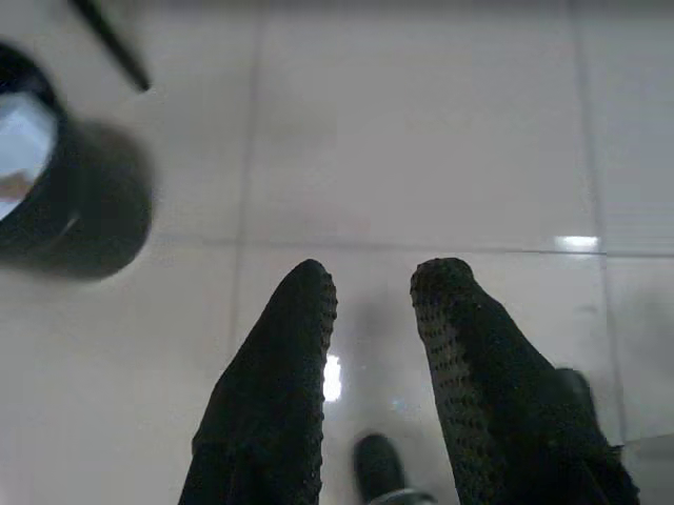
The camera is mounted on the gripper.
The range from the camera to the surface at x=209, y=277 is twenty-four inches.
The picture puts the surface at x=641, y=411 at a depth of twenty-two inches.
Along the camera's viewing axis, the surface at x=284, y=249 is twenty-four inches out.
